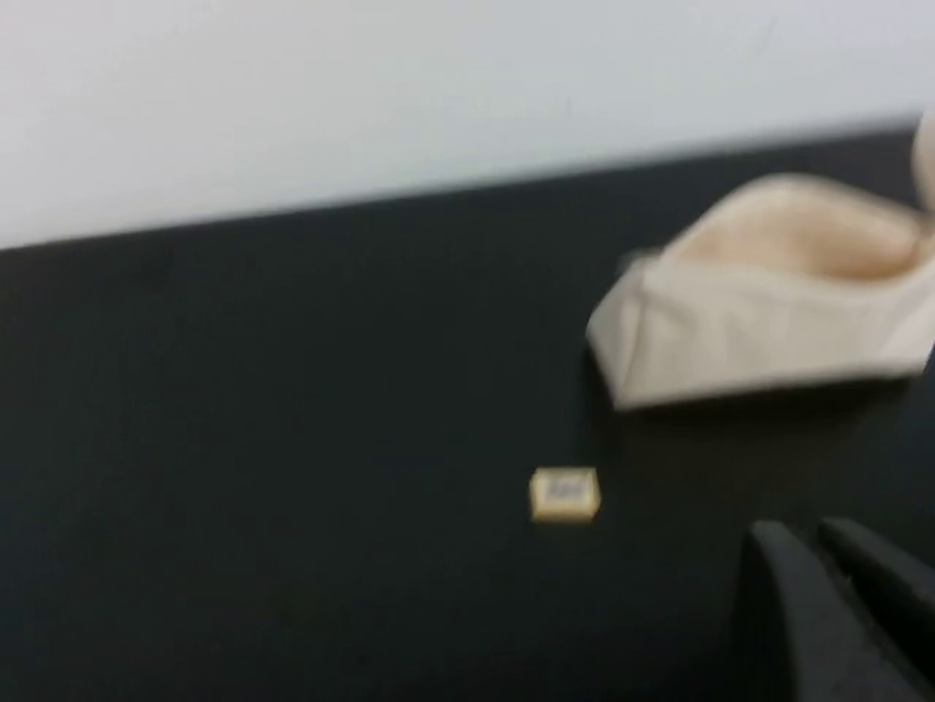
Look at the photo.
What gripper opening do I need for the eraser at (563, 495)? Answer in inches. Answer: 1.4 in
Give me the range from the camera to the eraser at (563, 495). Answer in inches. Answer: 18.2 in
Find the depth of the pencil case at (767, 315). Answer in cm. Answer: 45.5 cm
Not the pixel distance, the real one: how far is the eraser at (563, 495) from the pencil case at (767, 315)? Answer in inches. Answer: 5.5 in
